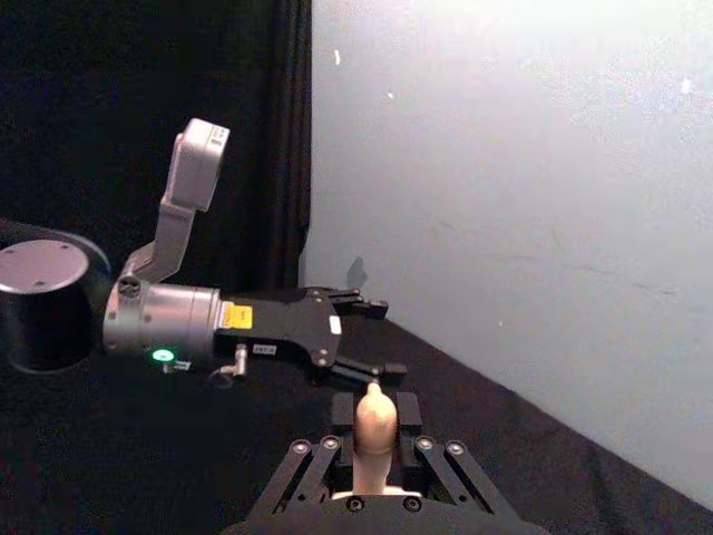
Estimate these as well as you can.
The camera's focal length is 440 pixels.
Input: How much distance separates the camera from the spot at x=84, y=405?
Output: 44.0cm
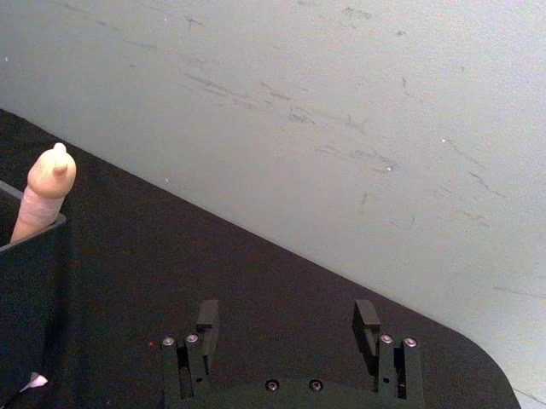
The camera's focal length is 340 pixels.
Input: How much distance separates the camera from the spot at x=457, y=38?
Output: 31.9cm
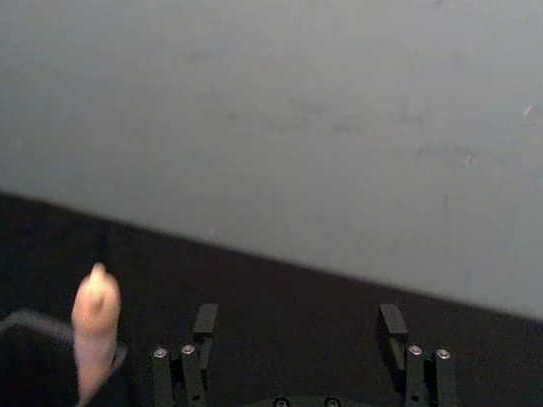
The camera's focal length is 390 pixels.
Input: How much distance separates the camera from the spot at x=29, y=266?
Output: 42.1cm
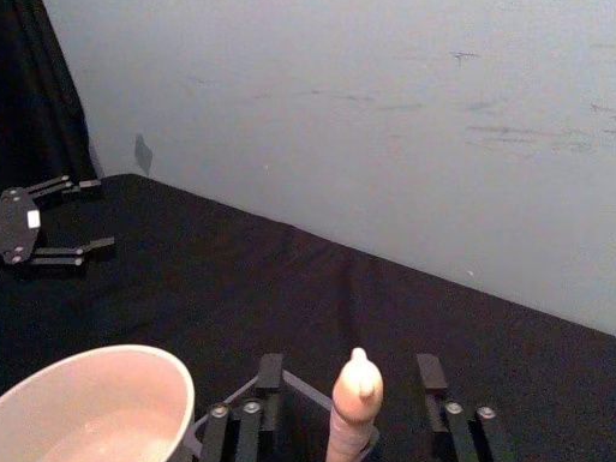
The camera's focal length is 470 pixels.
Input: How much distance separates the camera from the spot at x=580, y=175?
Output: 35.3cm
